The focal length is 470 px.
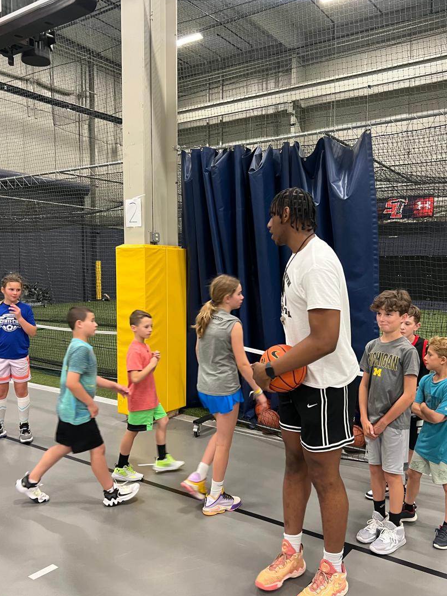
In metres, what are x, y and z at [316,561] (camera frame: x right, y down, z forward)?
(0.44, 1.24, 2.19)

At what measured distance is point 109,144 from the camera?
1539 centimetres

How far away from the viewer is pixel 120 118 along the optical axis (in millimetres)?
14607

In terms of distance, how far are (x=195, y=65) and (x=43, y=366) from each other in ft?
31.4

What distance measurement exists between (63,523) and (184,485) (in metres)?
0.69

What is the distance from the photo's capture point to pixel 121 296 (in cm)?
417

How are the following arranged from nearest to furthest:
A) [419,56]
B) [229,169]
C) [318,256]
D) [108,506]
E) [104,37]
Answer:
[318,256] → [108,506] → [229,169] → [419,56] → [104,37]

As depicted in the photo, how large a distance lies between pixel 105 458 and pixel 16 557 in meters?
1.16

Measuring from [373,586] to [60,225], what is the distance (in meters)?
10.5

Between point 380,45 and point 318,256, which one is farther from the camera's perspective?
point 380,45

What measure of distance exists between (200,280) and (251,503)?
216cm

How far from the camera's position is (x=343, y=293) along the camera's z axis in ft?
5.96

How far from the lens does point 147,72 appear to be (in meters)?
4.14

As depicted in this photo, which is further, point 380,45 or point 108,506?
point 380,45

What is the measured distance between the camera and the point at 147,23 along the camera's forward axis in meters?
4.11

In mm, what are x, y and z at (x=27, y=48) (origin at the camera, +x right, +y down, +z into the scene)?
(-1365, -1744, 3393)

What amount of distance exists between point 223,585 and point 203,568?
15 centimetres

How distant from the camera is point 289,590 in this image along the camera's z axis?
199 cm

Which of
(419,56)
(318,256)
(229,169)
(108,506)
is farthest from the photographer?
(419,56)

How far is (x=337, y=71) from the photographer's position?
1122 cm

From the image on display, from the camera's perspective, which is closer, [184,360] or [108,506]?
[108,506]

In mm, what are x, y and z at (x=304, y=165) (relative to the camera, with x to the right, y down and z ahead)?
(657, -1077, 3860)

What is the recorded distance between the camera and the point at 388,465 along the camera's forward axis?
2299 mm
